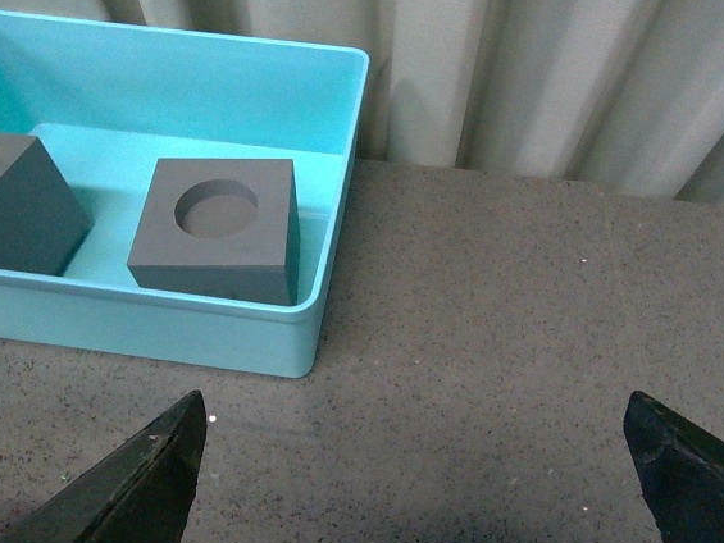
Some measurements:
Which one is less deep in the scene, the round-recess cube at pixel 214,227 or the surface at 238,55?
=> The round-recess cube at pixel 214,227.
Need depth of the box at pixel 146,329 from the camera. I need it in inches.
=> 11 in.
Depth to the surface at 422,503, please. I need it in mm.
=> 289 mm.
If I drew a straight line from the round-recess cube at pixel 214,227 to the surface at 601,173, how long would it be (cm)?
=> 38 cm.
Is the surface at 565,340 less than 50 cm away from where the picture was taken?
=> Yes.
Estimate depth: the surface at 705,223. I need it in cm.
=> 43 cm.
